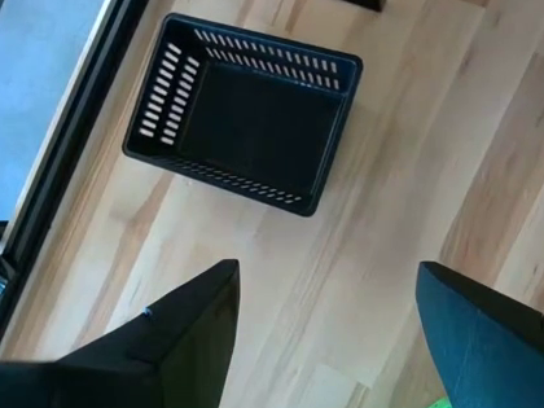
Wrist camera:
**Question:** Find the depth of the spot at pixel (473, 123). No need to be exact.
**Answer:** It's roughly 12 in from the lens.

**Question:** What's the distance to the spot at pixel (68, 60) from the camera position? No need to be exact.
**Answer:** Roughly 60 in.

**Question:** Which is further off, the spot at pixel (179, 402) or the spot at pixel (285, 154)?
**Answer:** That's the spot at pixel (285, 154).

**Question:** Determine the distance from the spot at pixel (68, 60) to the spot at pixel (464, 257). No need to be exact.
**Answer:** I'd say 62 in.

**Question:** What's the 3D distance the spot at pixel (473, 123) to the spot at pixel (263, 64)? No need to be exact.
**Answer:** 7 in

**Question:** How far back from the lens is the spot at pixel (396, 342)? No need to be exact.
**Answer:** Close to 12 in.

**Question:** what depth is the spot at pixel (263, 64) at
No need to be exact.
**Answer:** Around 13 in.

